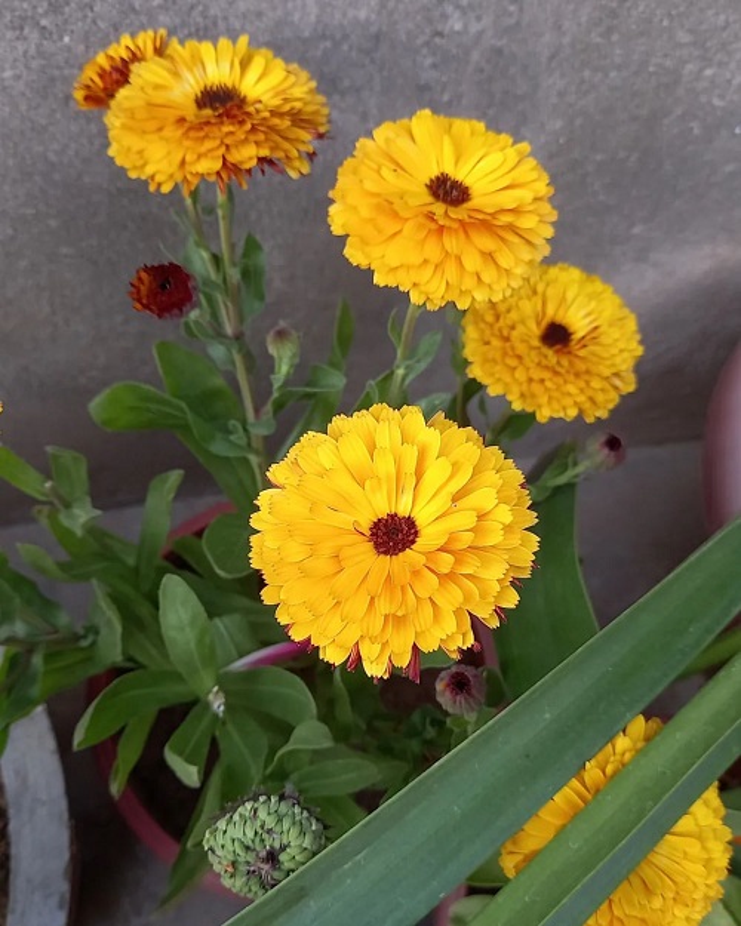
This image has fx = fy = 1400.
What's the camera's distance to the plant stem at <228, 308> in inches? 16.5
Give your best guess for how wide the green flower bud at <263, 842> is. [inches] 1.1
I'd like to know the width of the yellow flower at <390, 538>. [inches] 2.6
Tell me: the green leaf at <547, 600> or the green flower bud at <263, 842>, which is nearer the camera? green flower bud
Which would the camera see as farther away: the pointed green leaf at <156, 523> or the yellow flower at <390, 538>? pointed green leaf
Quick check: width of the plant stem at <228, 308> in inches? 0.2
